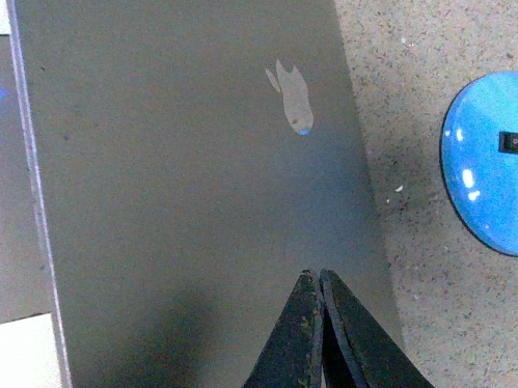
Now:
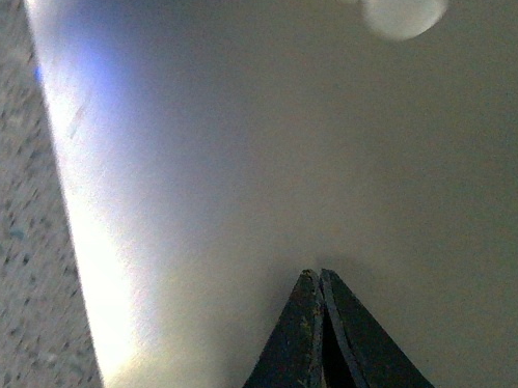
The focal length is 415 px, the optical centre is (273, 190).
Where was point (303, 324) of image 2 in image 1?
on the gripper
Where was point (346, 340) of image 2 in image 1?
on the gripper
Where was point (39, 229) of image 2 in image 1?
out of view
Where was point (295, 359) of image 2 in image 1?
on the gripper
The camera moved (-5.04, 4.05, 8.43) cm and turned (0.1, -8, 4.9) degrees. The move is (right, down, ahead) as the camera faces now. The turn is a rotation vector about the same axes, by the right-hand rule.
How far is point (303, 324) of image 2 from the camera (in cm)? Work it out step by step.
Match in image 1: it moves with the camera, so can't triangulate
Depth by eye ≈ 7.7 cm
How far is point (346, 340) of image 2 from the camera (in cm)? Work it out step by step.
Match in image 1: it moves with the camera, so can't triangulate
Depth by eye ≈ 7.4 cm
